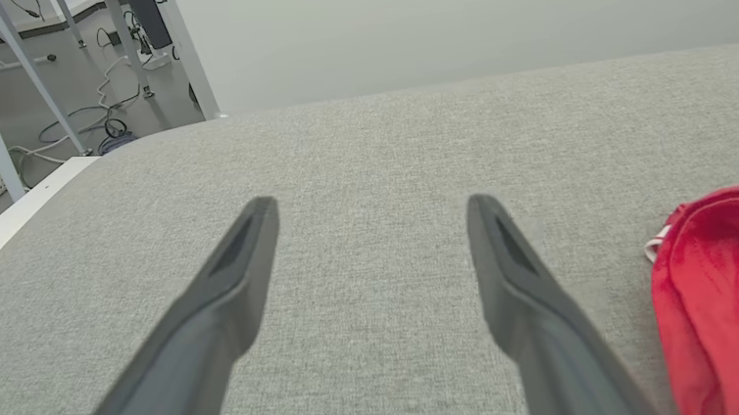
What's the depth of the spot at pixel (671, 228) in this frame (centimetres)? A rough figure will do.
20

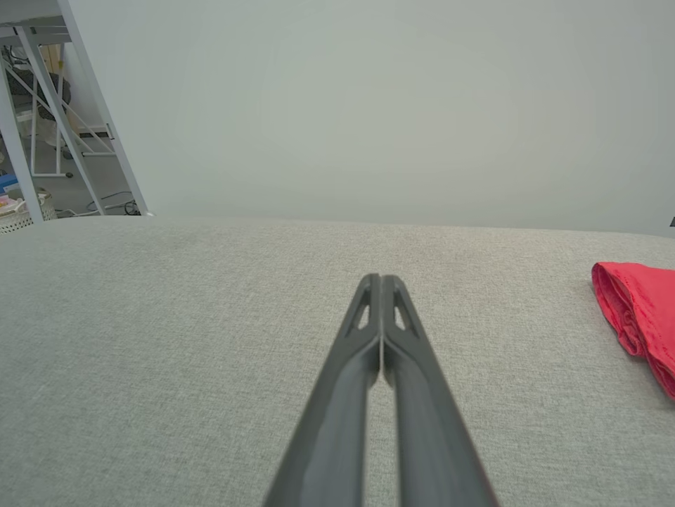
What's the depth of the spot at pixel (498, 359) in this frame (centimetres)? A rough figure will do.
25

